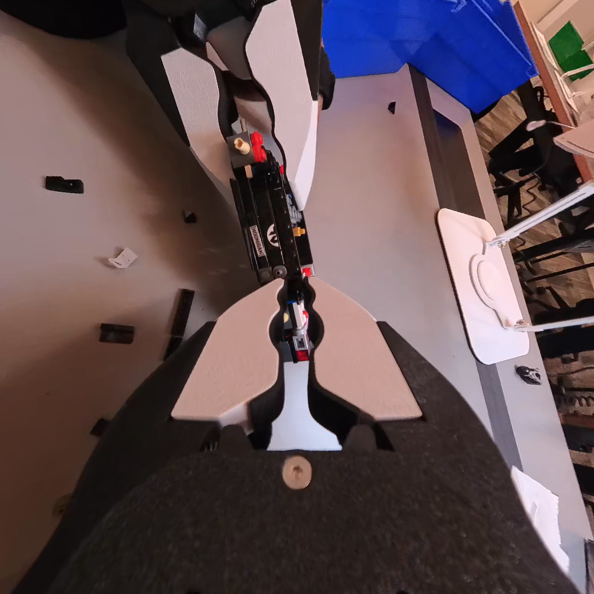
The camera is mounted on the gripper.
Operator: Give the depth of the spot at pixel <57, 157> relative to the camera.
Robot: 15.9 centimetres.
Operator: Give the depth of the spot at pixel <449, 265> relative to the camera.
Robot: 34.6 centimetres.
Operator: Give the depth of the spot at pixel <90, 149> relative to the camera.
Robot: 16.9 centimetres.
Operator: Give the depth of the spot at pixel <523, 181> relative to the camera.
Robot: 207.0 centimetres.
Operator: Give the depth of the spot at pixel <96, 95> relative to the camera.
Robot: 18.0 centimetres.
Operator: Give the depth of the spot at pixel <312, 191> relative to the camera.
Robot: 25.9 centimetres.
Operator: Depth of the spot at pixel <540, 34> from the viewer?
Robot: 141.2 centimetres.
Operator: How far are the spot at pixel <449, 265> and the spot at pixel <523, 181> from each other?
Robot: 257.2 centimetres.
